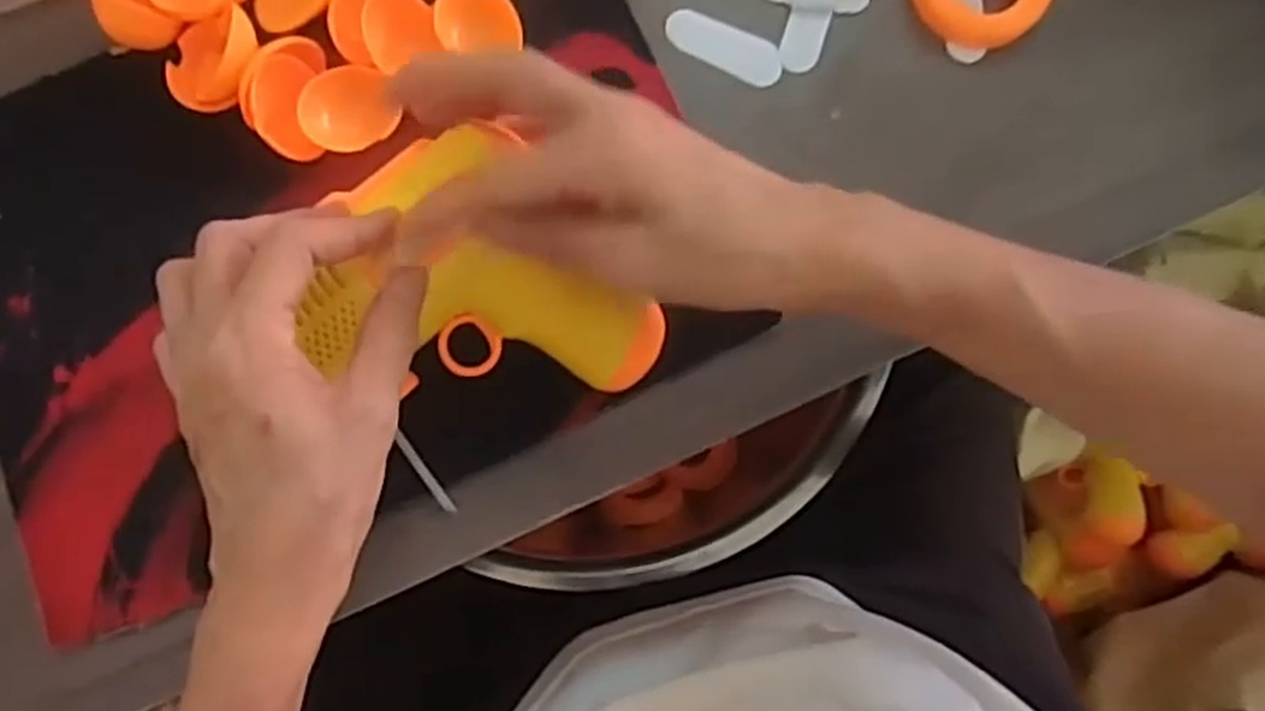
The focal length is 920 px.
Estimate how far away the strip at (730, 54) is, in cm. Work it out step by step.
Edge pixels: (665, 21), (783, 73)
Actual size ≈ 5.6 cm
Apparent size = √((783 - 665)² + (73 - 21)²) = 129 px
Distance = focal length × actual size / apparent size = 920 × 5.6 / 129 = 39.9 cm
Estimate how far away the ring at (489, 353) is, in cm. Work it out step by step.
Edge pixels: (436, 345), (502, 345)
Actual size ≈ 2.5 cm
Apparent size = 502 - 436 = 66 px
Distance = focal length × actual size / apparent size = 920 × 2.5 / 66 = 34.8 cm
